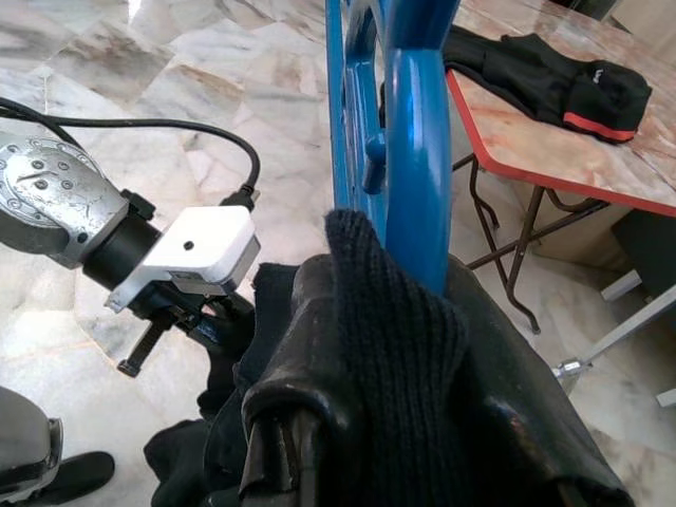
Of point (413, 100) and point (98, 315), the camera is farther from point (98, 315).
Measured from the camera, the farther of point (74, 388) and point (153, 280) is point (74, 388).
The actual distance between point (74, 388) and point (34, 297) is close to 222 mm.
Measured point to point, point (69, 350) and point (413, 100) are 1013 mm apart.
Along the camera's viewing axis, point (34, 297) is 905 mm out.
From the lens, point (69, 350) is about 873 mm away.
